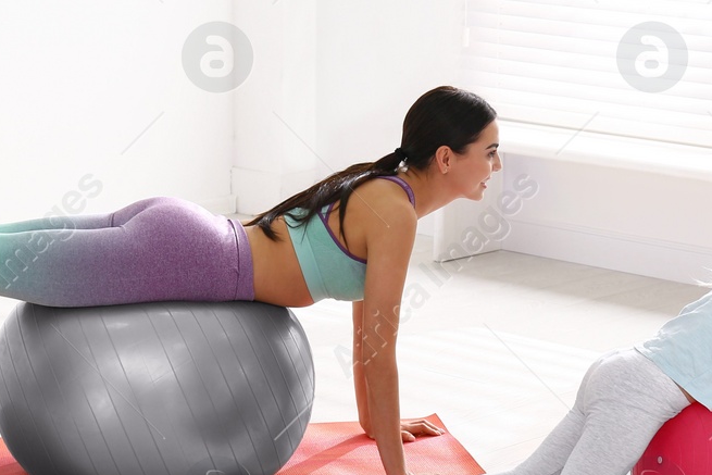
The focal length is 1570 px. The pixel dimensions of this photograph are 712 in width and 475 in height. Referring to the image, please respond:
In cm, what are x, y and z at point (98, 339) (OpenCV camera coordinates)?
(-48, 19, 296)

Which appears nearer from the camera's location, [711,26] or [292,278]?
[292,278]

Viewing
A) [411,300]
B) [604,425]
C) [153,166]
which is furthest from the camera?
[153,166]

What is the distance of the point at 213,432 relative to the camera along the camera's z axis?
9.83 feet

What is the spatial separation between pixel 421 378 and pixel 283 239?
1.06 metres

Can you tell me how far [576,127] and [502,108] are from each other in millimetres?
317

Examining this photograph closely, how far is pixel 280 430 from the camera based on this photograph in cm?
309

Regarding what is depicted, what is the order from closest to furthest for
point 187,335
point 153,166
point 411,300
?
1. point 187,335
2. point 411,300
3. point 153,166

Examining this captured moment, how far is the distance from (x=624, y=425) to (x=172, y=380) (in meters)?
0.93

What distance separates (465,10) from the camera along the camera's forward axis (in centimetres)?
555

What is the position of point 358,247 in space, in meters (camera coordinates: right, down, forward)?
(0.00, 0.02, 3.10)

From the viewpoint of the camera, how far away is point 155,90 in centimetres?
589

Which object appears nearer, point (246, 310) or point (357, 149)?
point (246, 310)

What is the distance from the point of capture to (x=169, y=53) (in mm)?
5909

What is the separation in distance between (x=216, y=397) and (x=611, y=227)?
8.84 feet

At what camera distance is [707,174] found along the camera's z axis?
4.82m

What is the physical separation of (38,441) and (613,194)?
2.84 m

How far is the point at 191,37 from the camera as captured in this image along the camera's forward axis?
5970 mm

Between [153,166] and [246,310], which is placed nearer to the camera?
[246,310]

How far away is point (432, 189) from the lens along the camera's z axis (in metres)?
3.07

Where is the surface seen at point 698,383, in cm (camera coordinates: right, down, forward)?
(53, 23, 240)

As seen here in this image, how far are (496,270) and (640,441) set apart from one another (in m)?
2.97

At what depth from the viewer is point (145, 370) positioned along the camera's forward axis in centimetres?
294
